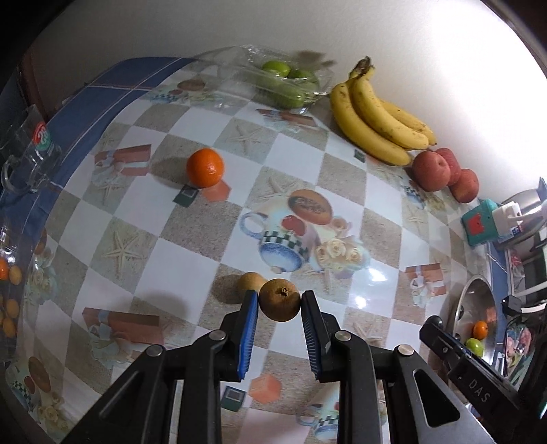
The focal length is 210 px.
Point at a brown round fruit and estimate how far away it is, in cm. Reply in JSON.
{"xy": [278, 296], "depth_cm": 11.6}
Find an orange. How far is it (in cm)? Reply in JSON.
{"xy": [204, 165], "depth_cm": 18.0}
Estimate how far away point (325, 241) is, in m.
0.219
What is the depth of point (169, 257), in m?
0.177
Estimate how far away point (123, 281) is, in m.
0.157
